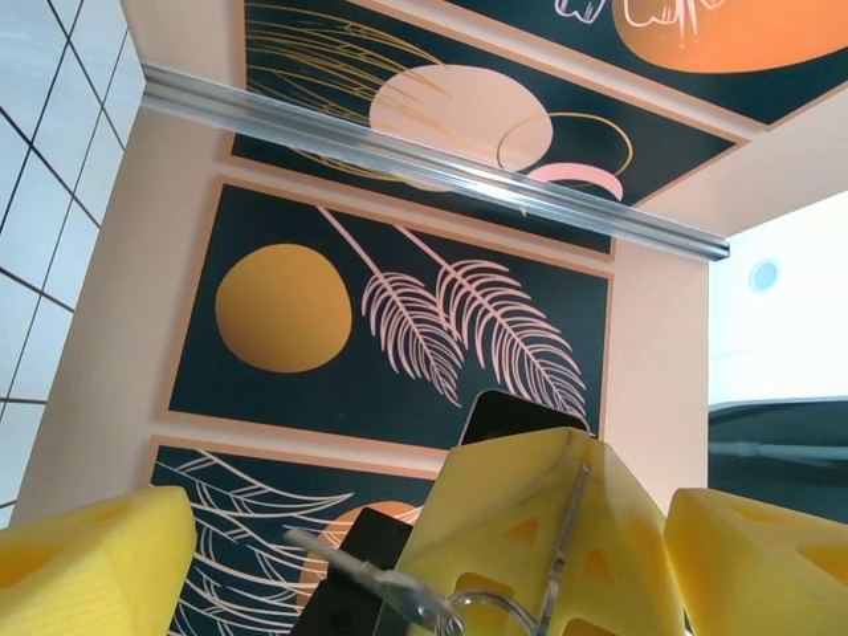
[request] Test item: indicate whether the key at [347, 563] is located left or right of the gripper. Format: JSON
[reply] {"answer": "left"}
